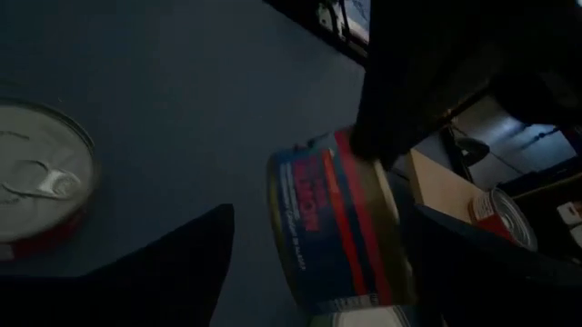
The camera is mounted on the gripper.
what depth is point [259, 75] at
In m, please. 0.367 m.
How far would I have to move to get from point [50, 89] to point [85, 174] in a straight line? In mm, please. 96 mm.
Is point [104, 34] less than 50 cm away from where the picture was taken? Yep.
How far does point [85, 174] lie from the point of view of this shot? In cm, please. 16.7 cm.
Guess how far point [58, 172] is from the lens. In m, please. 0.160 m.
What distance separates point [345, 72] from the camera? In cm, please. 51.6 cm.
